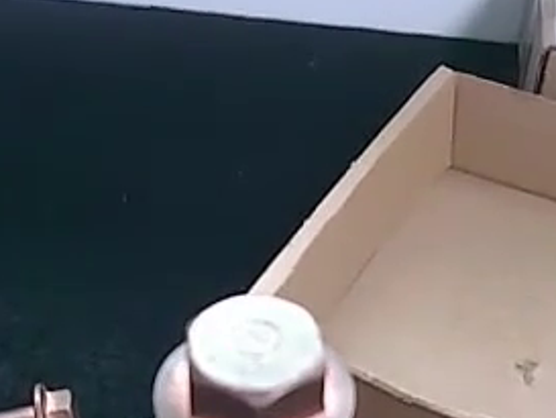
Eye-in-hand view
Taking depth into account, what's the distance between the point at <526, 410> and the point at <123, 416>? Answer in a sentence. They're about 11.9 cm apart.
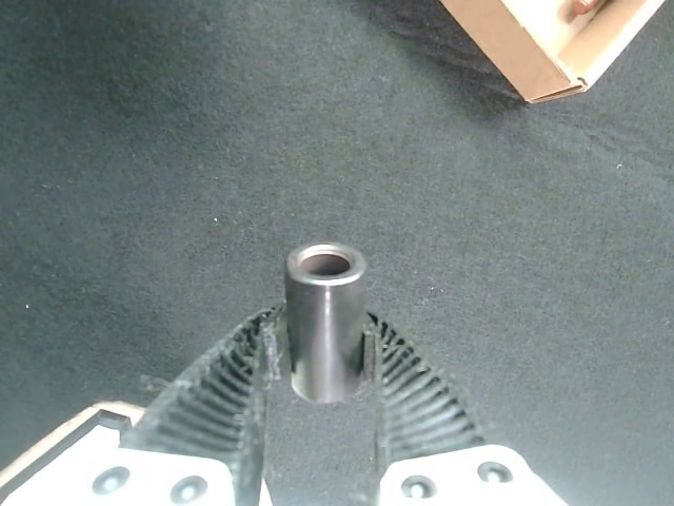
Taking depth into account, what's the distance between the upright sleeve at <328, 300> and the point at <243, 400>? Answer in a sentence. They're about 3.0 cm apart.
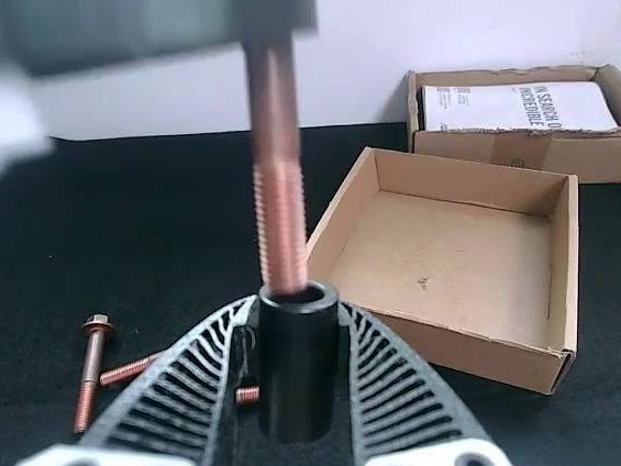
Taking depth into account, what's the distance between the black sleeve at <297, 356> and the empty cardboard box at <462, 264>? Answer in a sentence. They're about 25.2 cm apart.
